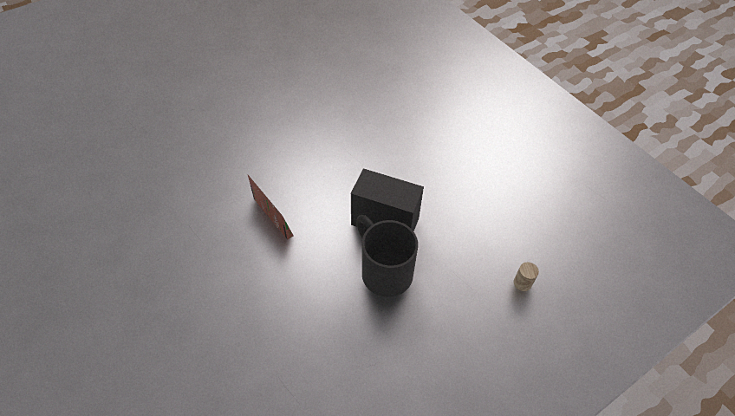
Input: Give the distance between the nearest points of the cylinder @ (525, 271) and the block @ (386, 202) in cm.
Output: about 15.0 cm
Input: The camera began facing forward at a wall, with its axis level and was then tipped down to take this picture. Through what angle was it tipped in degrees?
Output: about 54 degrees
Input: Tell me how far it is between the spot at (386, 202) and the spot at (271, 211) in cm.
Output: about 16.4 cm
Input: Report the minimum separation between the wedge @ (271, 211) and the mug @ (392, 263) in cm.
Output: about 9.3 cm
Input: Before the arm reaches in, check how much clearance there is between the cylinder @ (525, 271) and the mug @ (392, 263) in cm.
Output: about 13.4 cm
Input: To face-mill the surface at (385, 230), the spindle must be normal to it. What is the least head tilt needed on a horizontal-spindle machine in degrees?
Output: about 0 degrees
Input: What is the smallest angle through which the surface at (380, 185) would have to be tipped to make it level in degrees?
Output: about 0 degrees
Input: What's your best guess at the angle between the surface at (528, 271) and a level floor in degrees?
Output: about 1 degree
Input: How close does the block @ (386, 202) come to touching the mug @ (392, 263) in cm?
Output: about 1.3 cm
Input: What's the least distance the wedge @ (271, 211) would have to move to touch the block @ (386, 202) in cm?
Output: about 8.3 cm
